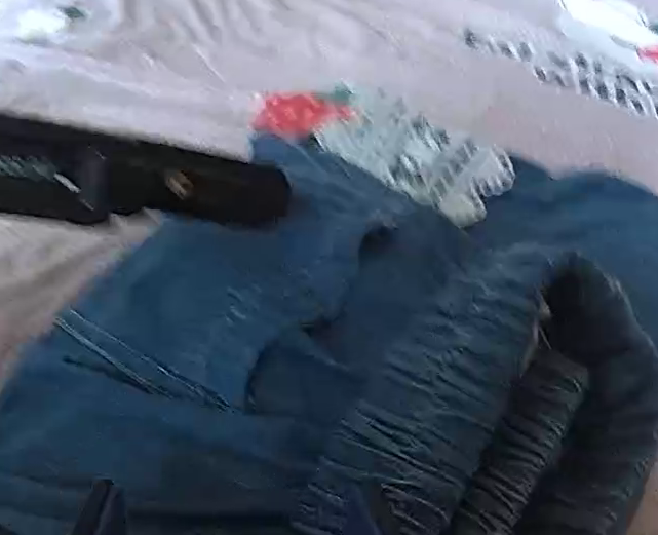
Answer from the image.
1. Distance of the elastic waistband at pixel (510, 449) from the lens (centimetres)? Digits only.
13.8
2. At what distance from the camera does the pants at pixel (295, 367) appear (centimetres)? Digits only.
18.0
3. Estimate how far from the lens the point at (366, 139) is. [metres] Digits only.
0.239
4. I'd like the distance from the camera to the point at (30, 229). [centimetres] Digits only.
26.7
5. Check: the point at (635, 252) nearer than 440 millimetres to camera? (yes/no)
Yes
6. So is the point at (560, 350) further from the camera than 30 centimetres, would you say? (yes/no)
No
